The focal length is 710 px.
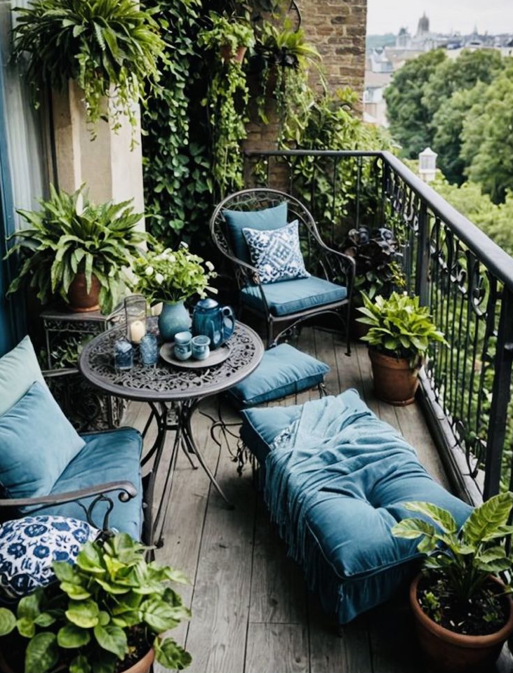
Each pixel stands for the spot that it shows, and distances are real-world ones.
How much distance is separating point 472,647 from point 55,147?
108 inches

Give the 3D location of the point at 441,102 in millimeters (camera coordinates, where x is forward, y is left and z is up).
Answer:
(27825, -7248, 9177)

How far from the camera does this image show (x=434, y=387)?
3617 millimetres

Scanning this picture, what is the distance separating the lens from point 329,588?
212 centimetres

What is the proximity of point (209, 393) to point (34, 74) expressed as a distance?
1.65 m

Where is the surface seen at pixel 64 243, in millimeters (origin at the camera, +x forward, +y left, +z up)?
(3008, 813, 396)

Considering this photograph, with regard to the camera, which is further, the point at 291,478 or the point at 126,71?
the point at 126,71

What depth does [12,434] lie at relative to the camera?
210 cm

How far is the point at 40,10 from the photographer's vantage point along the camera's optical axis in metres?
2.94

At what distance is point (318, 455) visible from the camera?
2492 mm

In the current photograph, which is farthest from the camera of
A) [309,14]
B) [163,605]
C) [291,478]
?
[309,14]

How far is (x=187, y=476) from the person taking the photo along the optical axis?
3.03m

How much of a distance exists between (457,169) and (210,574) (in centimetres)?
2663

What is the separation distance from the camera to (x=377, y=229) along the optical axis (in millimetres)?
4664

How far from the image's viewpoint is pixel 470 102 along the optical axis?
85.8 ft

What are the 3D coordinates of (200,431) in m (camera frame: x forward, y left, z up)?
(3.42, 0.27, -0.46)

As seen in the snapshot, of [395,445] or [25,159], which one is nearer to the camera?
[395,445]

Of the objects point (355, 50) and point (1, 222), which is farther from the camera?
point (355, 50)

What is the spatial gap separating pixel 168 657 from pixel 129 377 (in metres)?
1.08

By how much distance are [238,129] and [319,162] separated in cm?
62

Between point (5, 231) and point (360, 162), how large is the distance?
250 centimetres

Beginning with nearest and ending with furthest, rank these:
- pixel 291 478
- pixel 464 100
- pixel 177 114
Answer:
pixel 291 478
pixel 177 114
pixel 464 100

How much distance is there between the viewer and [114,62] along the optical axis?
10.0 ft
